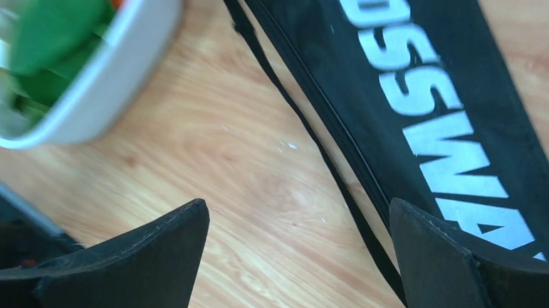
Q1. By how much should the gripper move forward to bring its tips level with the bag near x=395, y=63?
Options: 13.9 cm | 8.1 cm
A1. 13.9 cm

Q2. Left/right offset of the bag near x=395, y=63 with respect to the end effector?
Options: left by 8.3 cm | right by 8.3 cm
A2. right by 8.3 cm

